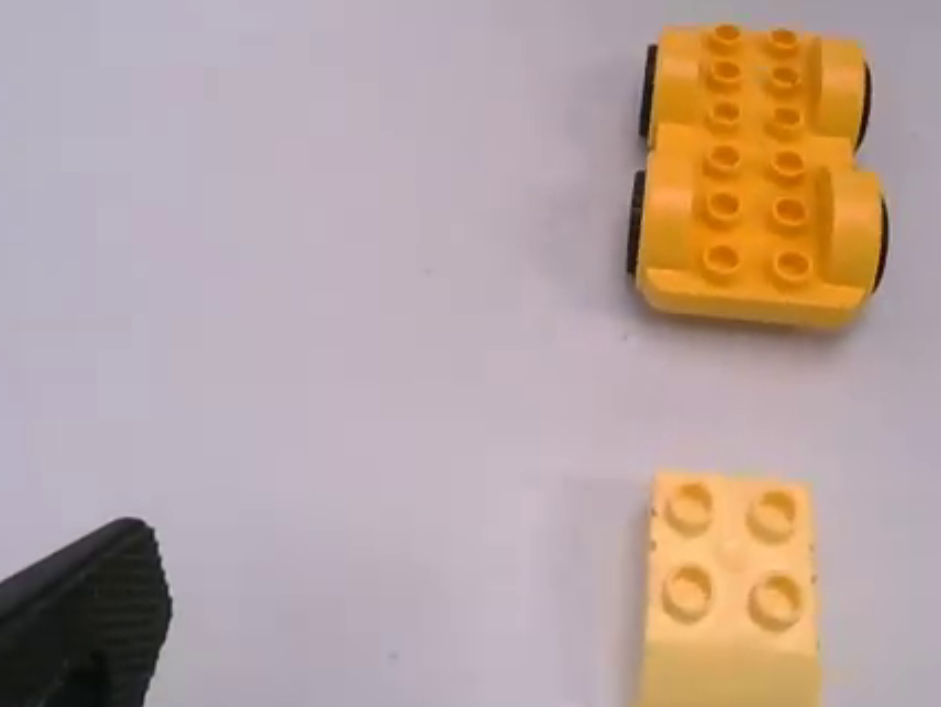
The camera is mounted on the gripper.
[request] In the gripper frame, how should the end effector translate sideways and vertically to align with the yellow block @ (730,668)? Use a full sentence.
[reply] The in-plane displacement from the gripper axis to the yellow block @ (730,668) amounts to 2.7 centimeters right and 6.0 centimeters down.
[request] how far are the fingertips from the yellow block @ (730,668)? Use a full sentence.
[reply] The gap between the jaw tips and the yellow block @ (730,668) is about 7.4 centimeters.
